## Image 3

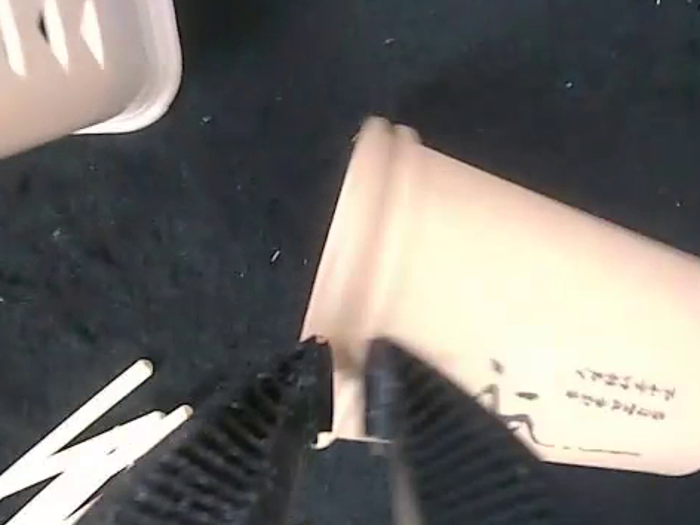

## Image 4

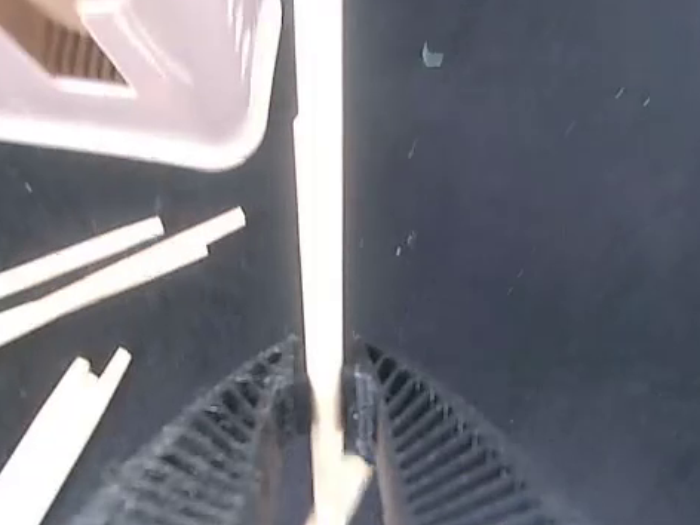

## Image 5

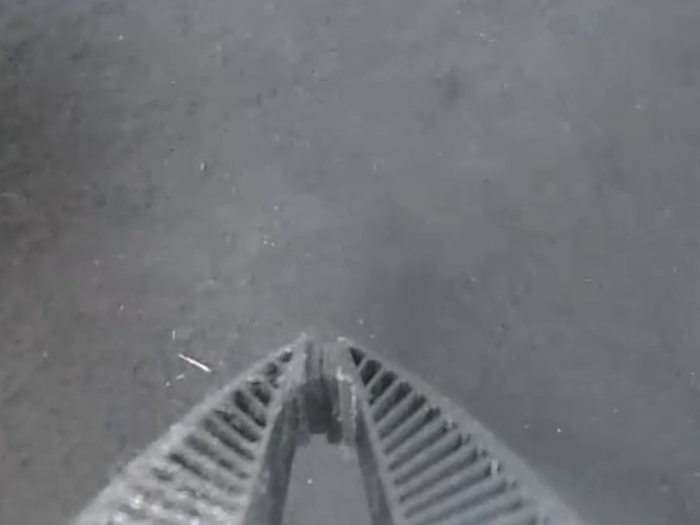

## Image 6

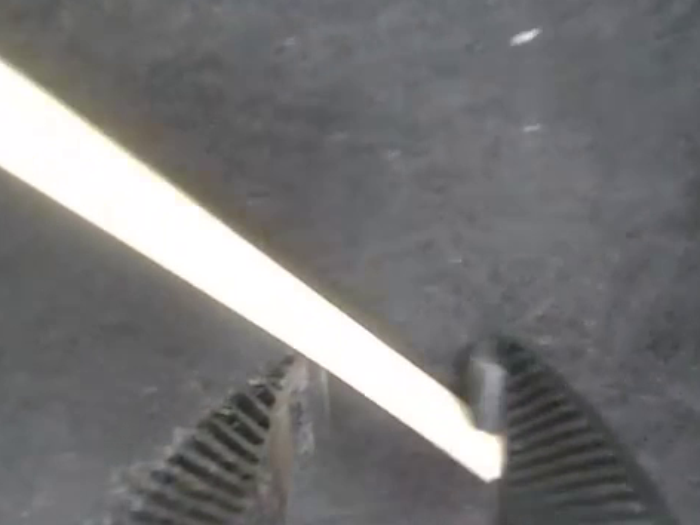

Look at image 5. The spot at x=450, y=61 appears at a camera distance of 175 millimeters.
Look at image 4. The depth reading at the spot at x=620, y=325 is 232 millimeters.
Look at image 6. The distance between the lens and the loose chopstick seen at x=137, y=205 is 107 millimeters.
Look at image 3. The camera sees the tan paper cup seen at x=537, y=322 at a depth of 139 millimeters.
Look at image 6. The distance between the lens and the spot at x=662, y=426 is 123 millimeters.
